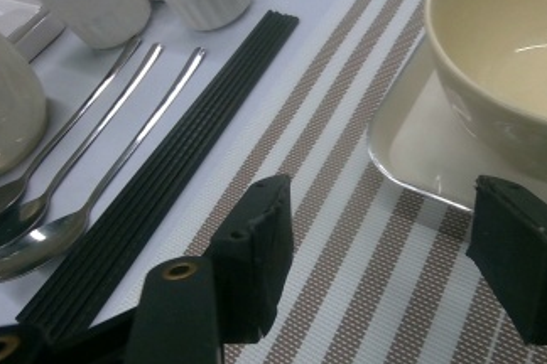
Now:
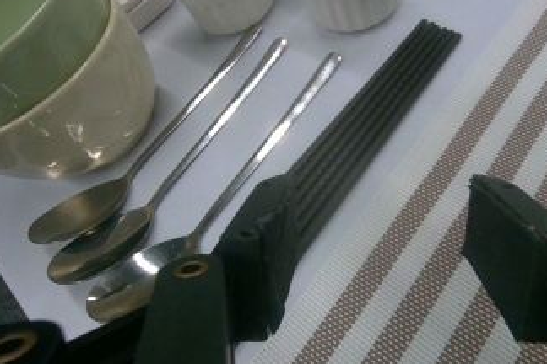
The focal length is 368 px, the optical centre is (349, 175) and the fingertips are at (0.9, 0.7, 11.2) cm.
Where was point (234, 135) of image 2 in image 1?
[119, 126]
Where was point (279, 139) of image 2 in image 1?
[156, 121]
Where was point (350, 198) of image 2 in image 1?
[209, 154]
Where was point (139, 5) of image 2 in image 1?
[27, 34]
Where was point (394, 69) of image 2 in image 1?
[245, 52]
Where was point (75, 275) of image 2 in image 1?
out of view
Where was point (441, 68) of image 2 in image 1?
[282, 46]
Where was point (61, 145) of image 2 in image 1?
out of view
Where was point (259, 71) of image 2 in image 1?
[139, 72]
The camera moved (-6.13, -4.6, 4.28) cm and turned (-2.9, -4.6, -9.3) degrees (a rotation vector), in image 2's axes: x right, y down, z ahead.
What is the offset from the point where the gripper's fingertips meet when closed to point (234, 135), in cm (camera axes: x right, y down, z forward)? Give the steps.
Same point in image 1: (119, 126)
Lens distortion: small
With the camera's turn undone = (119, 126) rotated by (2.9, 4.6, 9.3) degrees = (168, 76)
Disparity in x = 168 - 234 = -66 px
Pixels from centre = 168 - 349 = -181 px
Depth = (focal length × move right - pixels from centre × move ahead) / disparity = (368 × (-6.13) - (-181) × 4.28) / (-66) = (-2255.84 - (-774.68)) / (-66) = -1481.16 / (-66) = 22.4 cm
Right of the camera = (x - centre x) × depth / focal length = (234 - 349) × 22.4 / 368 = -7.0 cm
Down from the camera = (y - centre y) × depth / focal length = (135 - 175) × 22.4 / 368 = -2.4 cm
Offset = (right, down, depth) - fingertips = (-7.0, -2.4, 22.4) - (0.9, 0.7, 11.2) = (-7.9, -3.1, 11.2) cm
Between the fingers? no
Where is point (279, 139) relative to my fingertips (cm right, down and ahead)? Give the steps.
Same point in image 1: (156, 121)
Lens distortion: small
With the camera's turn undone = (156, 121) rotated by (2.9, 4.6, 9.3) degrees = (203, 77)
Disparity in x = 203 - 279 = -76 px
Pixels from centre = 203 - 349 = -146 px
Depth = (focal length × move right - pixels from centre × move ahead) / disparity = (368 × (-6.13) - (-146) × 4.28) / (-76) = (-2255.84 - (-624.88)) / (-76) = -1630.96 / (-76) = 21.5 cm
Right of the camera = (x - centre x) × depth / focal length = (279 - 349) × 21.5 / 368 = -4.1 cm
Down from the camera = (y - centre y) × depth / focal length = (139 - 175) × 21.5 / 368 = -2.1 cm
Offset = (right, down, depth) - fingertips = (-4.1, -2.1, 21.5) - (0.9, 0.7, 11.2) = (-5.0, -2.8, 10.3) cm
Between the fingers? no
